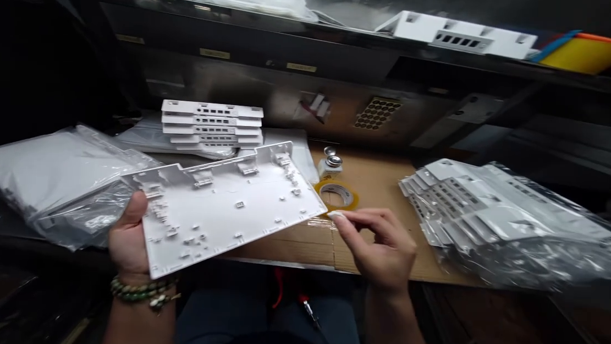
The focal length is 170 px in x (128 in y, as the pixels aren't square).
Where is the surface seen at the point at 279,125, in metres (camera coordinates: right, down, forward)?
(-0.096, -0.224, 0.601)

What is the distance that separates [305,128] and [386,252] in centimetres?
52.5

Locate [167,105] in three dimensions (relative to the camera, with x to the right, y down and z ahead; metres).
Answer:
(-0.313, -0.201, 0.350)

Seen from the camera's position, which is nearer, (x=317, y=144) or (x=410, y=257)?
(x=410, y=257)

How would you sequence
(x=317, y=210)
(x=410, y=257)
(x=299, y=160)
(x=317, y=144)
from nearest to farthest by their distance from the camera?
(x=410, y=257), (x=317, y=210), (x=299, y=160), (x=317, y=144)

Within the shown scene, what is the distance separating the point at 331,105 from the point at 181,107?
1.382 ft

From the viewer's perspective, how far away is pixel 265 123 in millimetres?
602

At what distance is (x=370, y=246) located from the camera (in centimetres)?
21.5

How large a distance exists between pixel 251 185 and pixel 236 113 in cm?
28.2

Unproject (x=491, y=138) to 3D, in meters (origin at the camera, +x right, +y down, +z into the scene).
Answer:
(0.782, -0.188, 0.793)

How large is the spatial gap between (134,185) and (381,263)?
31.4cm

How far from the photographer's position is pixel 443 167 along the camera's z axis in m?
0.436

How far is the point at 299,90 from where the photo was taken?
1.697ft

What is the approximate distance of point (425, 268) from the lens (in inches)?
15.83

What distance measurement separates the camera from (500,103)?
524mm

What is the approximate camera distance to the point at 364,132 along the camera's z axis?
63.6 centimetres

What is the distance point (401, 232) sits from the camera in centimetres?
21.4

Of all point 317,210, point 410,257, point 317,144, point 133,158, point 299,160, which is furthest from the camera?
point 317,144

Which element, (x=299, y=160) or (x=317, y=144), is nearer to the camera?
(x=299, y=160)

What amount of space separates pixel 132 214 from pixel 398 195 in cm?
59.2

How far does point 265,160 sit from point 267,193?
0.073m

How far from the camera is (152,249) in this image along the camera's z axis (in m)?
0.191
